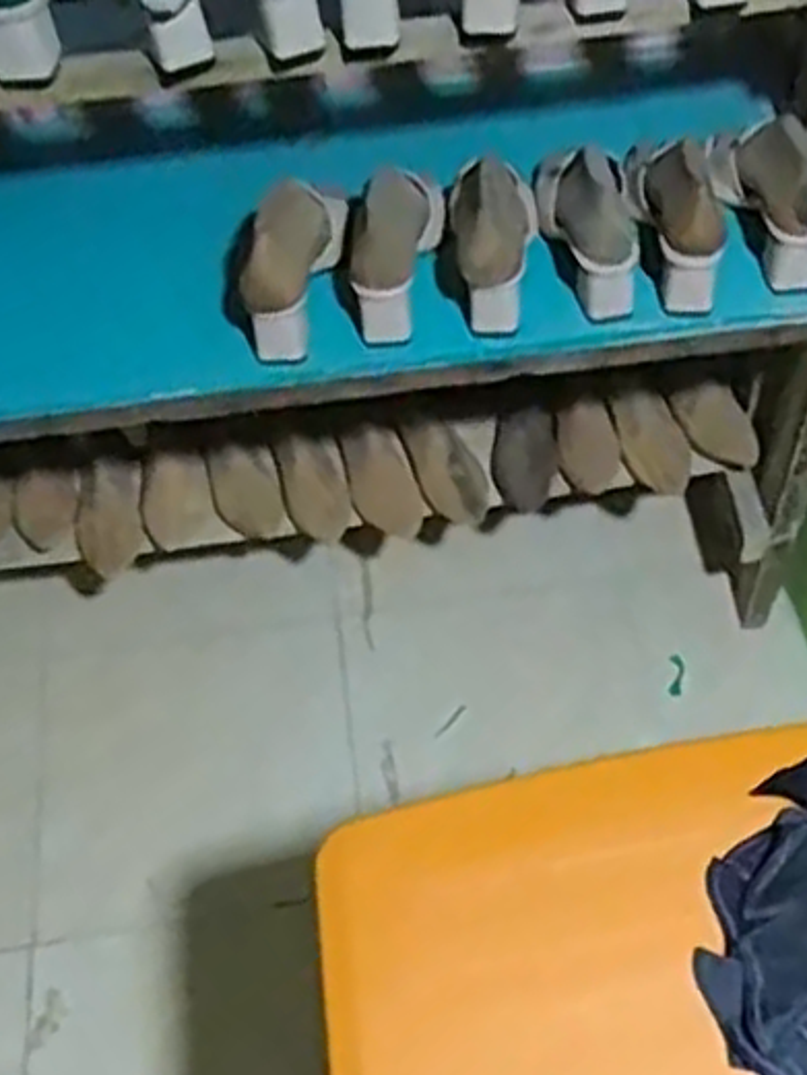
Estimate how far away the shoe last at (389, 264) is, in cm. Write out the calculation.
Edge pixels: (417, 175), (365, 342)
Physical size: about 16.4 cm
Size in pixels = sqrt((417 - 365)^2 + (342 - 175)^2) = 175 px
Focal length: about 1240 px
Depth = focal length * physical size / size in pixels = 1240 * 16.4 / 175 = 116.2 cm
